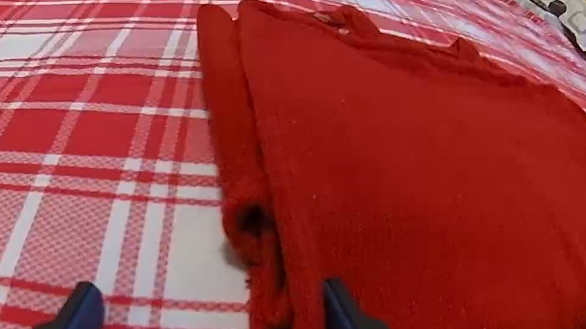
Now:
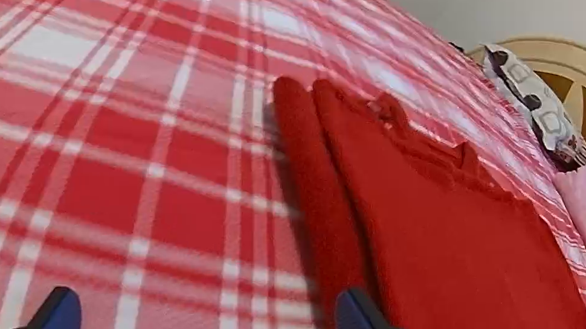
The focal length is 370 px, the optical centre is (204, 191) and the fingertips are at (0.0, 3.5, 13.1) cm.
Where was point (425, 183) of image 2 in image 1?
[393, 72]
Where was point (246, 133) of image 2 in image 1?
[174, 65]
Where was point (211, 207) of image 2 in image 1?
[123, 123]
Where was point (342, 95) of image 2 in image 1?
[273, 10]
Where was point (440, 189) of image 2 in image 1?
[416, 77]
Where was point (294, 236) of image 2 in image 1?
[208, 134]
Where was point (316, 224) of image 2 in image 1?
[218, 119]
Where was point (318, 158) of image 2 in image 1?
[225, 63]
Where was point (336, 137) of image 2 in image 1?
[245, 39]
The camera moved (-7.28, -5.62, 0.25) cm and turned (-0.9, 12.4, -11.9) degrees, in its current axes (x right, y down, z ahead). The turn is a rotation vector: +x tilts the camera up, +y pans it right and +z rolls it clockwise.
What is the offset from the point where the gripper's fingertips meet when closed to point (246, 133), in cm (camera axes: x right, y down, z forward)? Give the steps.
Same point in image 1: (174, 65)
Lens distortion: small
Corrected for the turn = (174, 65) rotated by (0.9, -12.4, 11.9) degrees = (120, 42)
Parallax in x = 120 - 246 = -126 px
Pixels from centre = 120 - 204 = -84 px
Depth = (focal length · move right - pixels from centre · move ahead) / parallax = (370 · (-7.28) - (-84) · 0.25) / (-126) = (-2693.6 - (-21)) / (-126) = -2672.6 / (-126) = 21.2 cm
Right of the camera = (x - centre x) · depth / focal length = (246 - 204) · 21.2 / 370 = 2.4 cm
Down from the camera = (y - centre y) · depth / focal length = (133 - 191) · 21.2 / 370 = -3.3 cm
From the fingertips = (right, down, depth) - fingertips = (2.4, -3.3, 21.2) - (0.0, 3.5, 13.1) = (2.4, -6.8, 8.1) cm
Between the fingers? no
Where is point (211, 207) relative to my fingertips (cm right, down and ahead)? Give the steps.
Same point in image 1: (123, 123)
Lens distortion: small
Corrected for the turn = (123, 123) rotated by (0.9, -12.4, 11.9) degrees = (52, 87)
Parallax in x = 52 - 211 = -159 px
Pixels from centre = 52 - 204 = -152 px
Depth = (focal length · move right - pixels from centre · move ahead) / parallax = (370 · (-7.28) - (-152) · 0.25) / (-159) = (-2693.6 - (-38)) / (-159) = -2655.6 / (-159) = 16.7 cm
Right of the camera = (x - centre x) · depth / focal length = (211 - 204) · 16.7 / 370 = 0.3 cm
Down from the camera = (y - centre y) · depth / focal length = (207 - 191) · 16.7 / 370 = 0.7 cm
From the fingertips = (right, down, depth) - fingertips = (0.3, 0.7, 16.7) - (0.0, 3.5, 13.1) = (0.3, -2.8, 3.6) cm
Between the fingers? no
